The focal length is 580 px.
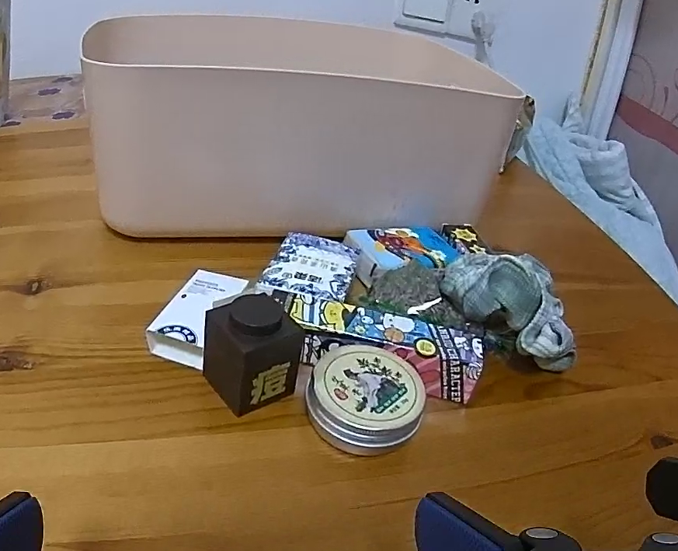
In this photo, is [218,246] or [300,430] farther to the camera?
[218,246]

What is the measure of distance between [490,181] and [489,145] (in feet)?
0.11

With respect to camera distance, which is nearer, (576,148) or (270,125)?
(270,125)

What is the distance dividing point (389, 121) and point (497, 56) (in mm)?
641

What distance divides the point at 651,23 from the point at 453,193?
734 millimetres

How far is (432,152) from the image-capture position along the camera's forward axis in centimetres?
36.7

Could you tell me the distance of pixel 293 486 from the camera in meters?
0.23

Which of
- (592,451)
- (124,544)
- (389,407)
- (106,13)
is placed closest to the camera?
(124,544)

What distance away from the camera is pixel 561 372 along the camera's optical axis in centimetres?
32.7

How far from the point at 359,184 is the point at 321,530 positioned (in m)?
0.22

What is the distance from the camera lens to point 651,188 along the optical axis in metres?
0.87

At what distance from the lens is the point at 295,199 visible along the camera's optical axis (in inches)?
14.20

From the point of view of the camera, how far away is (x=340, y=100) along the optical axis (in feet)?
1.06

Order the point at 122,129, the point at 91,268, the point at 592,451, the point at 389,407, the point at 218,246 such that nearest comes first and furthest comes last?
the point at 389,407 → the point at 592,451 → the point at 122,129 → the point at 91,268 → the point at 218,246

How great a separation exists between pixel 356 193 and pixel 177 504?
0.23 metres

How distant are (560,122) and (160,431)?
3.160 feet

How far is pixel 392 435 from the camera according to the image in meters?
0.24

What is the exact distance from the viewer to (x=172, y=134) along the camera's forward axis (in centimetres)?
31.1

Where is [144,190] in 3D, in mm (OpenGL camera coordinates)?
(-113, 53, -330)

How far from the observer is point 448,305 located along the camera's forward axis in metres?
0.31

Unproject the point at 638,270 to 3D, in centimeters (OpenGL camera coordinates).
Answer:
(27.1, 1.4, -47.3)

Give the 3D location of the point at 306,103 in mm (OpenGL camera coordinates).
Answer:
(-16, 97, -319)
